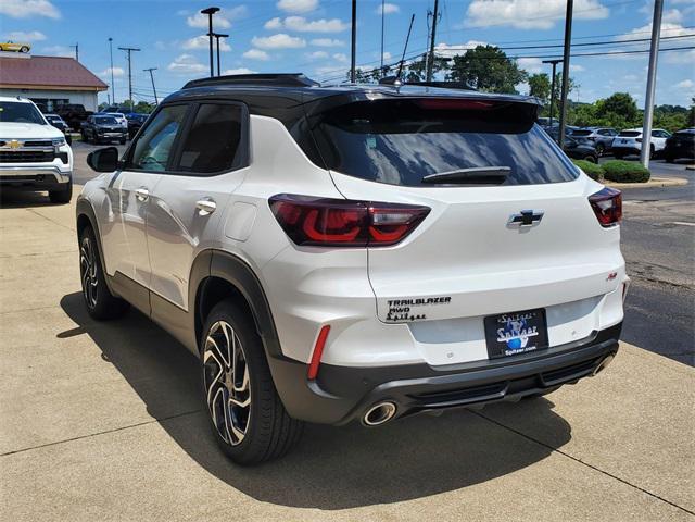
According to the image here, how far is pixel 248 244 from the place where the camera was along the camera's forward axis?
3066 mm

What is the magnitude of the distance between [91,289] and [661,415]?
432 centimetres

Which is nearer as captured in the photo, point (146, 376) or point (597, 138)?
point (146, 376)

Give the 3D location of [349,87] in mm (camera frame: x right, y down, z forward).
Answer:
(7, -777, 3143)

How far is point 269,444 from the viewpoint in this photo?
319 centimetres

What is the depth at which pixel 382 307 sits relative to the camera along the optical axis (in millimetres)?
2729

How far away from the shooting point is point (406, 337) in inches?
109

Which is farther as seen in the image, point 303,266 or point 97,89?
point 97,89

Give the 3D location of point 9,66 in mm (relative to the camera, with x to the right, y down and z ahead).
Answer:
(-29813, -17084, 61781)

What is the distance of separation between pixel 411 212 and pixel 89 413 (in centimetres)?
235

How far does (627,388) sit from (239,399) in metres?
2.54

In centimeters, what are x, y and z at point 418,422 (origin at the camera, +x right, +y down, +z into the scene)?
(40, 90, 391)

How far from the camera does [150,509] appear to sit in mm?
3012

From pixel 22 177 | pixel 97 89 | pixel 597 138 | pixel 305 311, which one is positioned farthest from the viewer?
pixel 97 89

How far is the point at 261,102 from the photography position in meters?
3.36

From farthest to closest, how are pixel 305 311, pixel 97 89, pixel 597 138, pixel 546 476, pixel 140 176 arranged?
pixel 97 89 → pixel 597 138 → pixel 140 176 → pixel 546 476 → pixel 305 311

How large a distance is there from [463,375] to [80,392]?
2.57 metres

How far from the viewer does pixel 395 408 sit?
283cm

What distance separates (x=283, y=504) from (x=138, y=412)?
1.33 m

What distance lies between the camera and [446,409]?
2.88m

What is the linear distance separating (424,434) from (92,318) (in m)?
3.29

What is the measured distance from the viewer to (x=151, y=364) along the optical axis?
4.78m

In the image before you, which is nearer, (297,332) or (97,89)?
(297,332)
